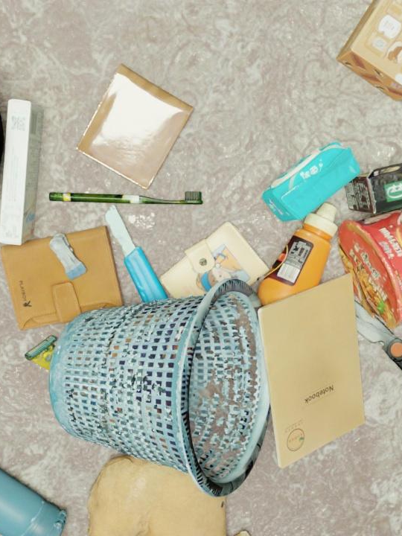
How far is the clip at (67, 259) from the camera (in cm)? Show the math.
Endpoints: (53, 236), (79, 276)
Real span ≈ 5.7 cm
Apparent span = sqrt((79 - 53)^2 + (276 - 236)^2) = 48 px
Focal length ≈ 680 px
Distance = focal length * real span / apparent span = 680 * 5.7 / 48 = 80.8 cm
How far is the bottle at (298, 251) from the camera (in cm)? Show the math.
Endpoints: (332, 204), (263, 305)
Real span ≈ 14.9 cm
Apparent span = sqrt((332 - 263)^2 + (305 - 204)^2) = 122 px
Distance = focal length * real span / apparent span = 680 * 14.9 / 122 = 83.0 cm
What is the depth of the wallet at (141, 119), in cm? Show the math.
Endpoints: (157, 86), (110, 169)
Real span ≈ 11.5 cm
Apparent span = sqrt((157 - 110)^2 + (169 - 86)^2) = 95 px
Distance = focal length * real span / apparent span = 680 * 11.5 / 95 = 82.3 cm
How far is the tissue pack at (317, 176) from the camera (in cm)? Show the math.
Endpoints: (272, 212), (351, 150)
Real span ≈ 11.4 cm
Apparent span = sqrt((351 - 272)^2 + (212 - 150)^2) = 100 px
Distance = focal length * real span / apparent span = 680 * 11.4 / 100 = 77.5 cm
